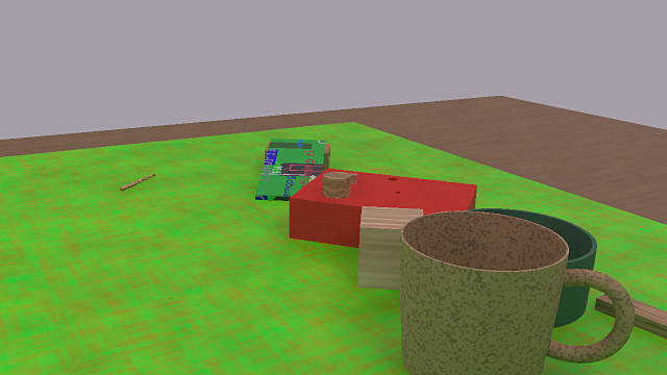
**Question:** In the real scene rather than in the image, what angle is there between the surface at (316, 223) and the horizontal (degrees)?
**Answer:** 90

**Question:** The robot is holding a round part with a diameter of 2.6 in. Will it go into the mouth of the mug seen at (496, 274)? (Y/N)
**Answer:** Y

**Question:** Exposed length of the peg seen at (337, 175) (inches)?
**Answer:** 0.7

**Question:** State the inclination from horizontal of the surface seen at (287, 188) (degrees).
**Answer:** 11

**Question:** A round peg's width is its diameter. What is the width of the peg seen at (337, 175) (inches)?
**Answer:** 1.0

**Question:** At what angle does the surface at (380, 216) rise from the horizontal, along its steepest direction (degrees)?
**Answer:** 0

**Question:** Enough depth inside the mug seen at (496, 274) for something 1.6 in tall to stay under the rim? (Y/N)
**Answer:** Y

